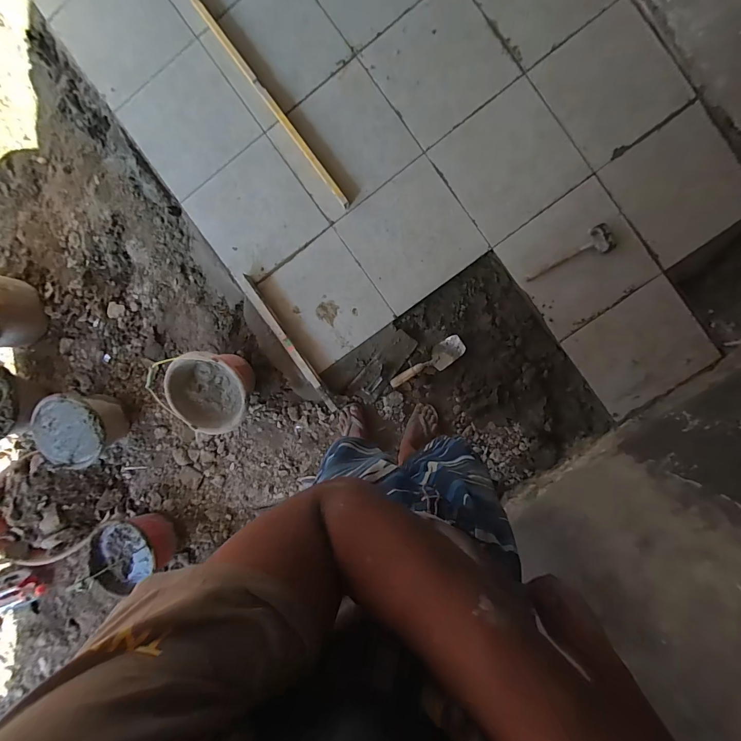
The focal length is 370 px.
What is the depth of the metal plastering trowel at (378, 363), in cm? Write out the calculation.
Opposite edges: (405, 332), (360, 397)
Real span ≈ 28.6 cm
Apparent span = √((405 − 360)² + (397 − 332)²) = 79 px
Depth = focal length × real span ÷ apparent span = 370 × 28.6 ÷ 79 = 133.9 cm
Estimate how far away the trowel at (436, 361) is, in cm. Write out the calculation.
Opposite edges: (394, 389), (460, 338)
Real span ≈ 30.0 cm
Apparent span = √((460 − 394)² + (389 − 338)²) = 83 px
Depth = focal length × real span ÷ apparent span = 370 × 30.0 ÷ 83 = 133.7 cm
